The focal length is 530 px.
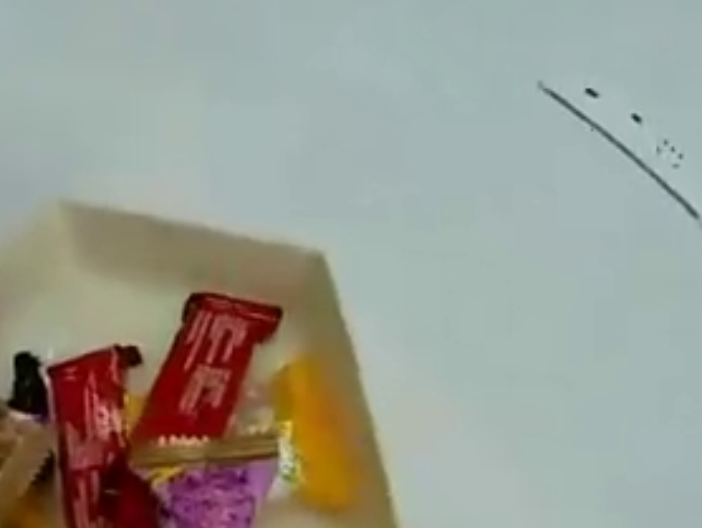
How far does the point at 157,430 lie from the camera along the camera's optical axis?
0.482 ft

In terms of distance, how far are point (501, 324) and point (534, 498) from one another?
2.85 inches

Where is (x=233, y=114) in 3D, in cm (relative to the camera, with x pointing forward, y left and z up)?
(28.1, 6.0, 8.3)

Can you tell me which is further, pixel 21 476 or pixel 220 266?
pixel 220 266

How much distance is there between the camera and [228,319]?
0.611ft

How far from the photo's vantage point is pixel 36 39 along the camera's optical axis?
13.30 inches

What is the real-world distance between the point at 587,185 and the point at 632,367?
0.10m

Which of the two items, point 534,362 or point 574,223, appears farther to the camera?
point 574,223

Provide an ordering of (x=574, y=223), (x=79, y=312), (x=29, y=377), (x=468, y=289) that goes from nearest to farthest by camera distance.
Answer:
(x=29, y=377) < (x=79, y=312) < (x=468, y=289) < (x=574, y=223)

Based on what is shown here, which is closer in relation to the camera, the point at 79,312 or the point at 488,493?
the point at 488,493

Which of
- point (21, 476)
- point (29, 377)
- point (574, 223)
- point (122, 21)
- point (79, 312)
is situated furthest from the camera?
point (122, 21)

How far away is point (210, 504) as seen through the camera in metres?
0.13

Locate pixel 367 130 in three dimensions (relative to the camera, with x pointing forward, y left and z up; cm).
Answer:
(27.9, -1.1, 7.1)

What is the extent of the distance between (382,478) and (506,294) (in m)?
0.11

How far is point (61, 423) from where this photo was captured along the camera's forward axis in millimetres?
159

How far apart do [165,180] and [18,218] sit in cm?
8.0

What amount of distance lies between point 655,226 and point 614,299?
2.63 inches

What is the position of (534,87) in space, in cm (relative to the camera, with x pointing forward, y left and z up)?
(31.9, -12.1, 11.6)

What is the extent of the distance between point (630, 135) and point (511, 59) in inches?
3.57

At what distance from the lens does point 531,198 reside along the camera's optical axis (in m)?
0.26

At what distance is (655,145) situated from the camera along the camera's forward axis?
12.00 inches

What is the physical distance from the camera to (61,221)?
0.20 meters

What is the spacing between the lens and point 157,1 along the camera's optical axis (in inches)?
14.23
